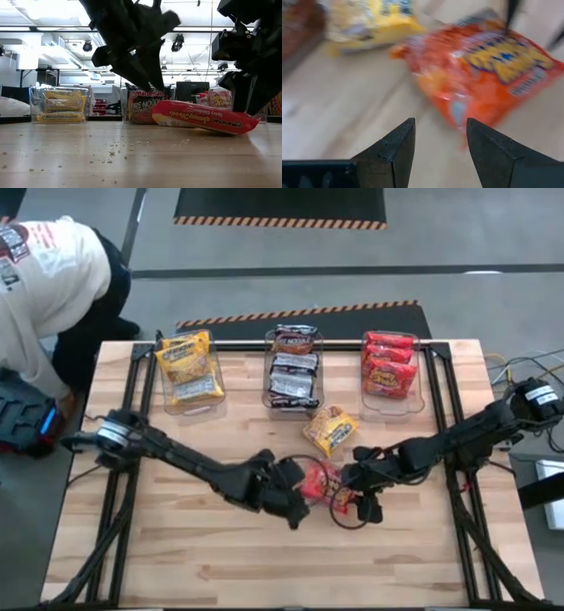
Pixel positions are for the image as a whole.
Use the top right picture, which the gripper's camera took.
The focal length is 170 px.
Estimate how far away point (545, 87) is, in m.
0.19
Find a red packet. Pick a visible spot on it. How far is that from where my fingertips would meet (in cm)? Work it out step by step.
Where the fingertips would meet: pixel (441, 124), depth: about 11.0 cm
Red packet: pixel (487, 68), depth: about 16.4 cm
Ahead = object depth - fingertip depth = 16.4 - 11.0 = 5.4 cm
Right of the fingertips: about 4.9 cm
Down from the fingertips: about -4.6 cm
Total distance = sqrt(ahead^2 + right^2 + down^2) = sqrt(5.4^2 + 4.9^2 + (-4.6)^2) = 8.6 cm
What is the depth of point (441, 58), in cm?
17.1
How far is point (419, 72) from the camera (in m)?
0.17
